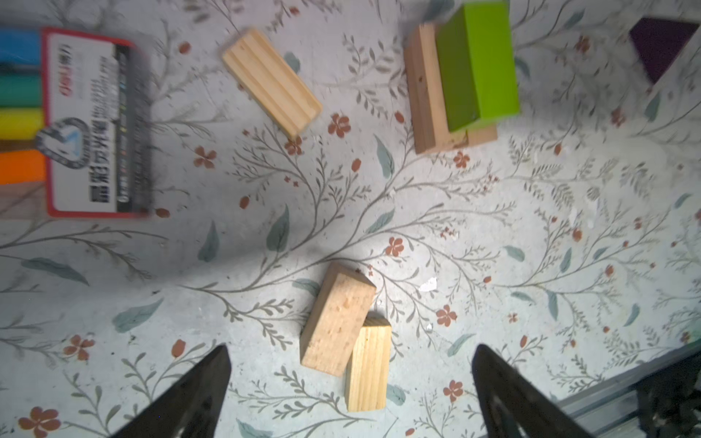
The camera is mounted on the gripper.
In the wrist camera frame, the gripper points at the grooved pale block at (x=368, y=365) by going down.
In the wrist camera frame, the gripper points at the lime green block at (x=473, y=40) by going up.
The grooved pale block at (x=368, y=365) lies to the gripper's right.
The arm's lateral step to align the jaws with the lime green block at (x=473, y=40) is 2.8 in to the right.
The remaining forward travel before the fingers are even with the grooved pale block at (x=368, y=365) is 2.2 in.
The approach depth from the fingertips to the lime green block at (x=473, y=40) is about 4.1 in.
